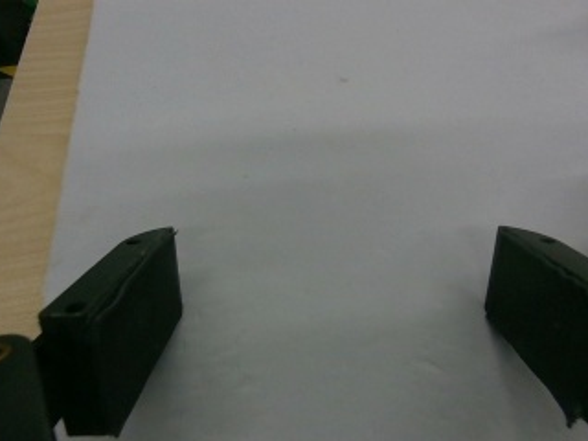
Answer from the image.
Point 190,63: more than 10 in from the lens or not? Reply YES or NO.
NO
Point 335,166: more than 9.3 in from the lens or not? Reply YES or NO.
NO
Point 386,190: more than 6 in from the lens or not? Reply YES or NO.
NO
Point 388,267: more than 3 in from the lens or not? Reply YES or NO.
YES
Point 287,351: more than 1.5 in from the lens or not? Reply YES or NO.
YES
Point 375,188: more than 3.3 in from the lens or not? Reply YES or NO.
YES
